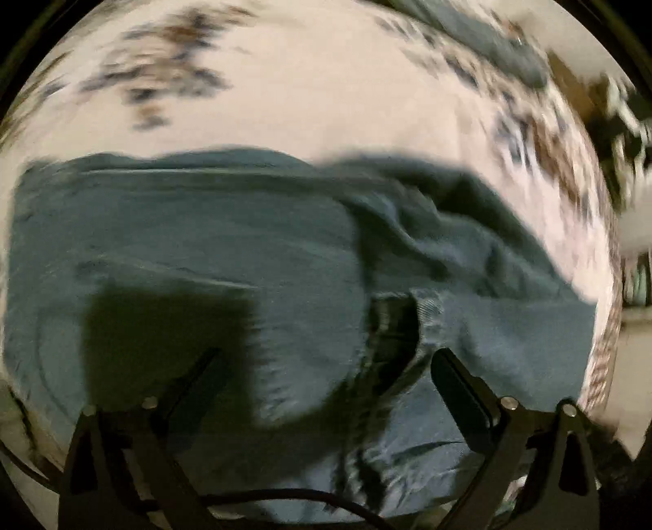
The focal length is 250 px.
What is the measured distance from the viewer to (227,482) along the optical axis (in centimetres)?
8.3

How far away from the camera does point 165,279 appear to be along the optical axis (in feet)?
0.307

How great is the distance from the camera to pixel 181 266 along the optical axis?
0.096 metres

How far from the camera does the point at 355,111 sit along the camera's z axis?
0.137 m

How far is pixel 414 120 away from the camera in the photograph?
0.483 feet
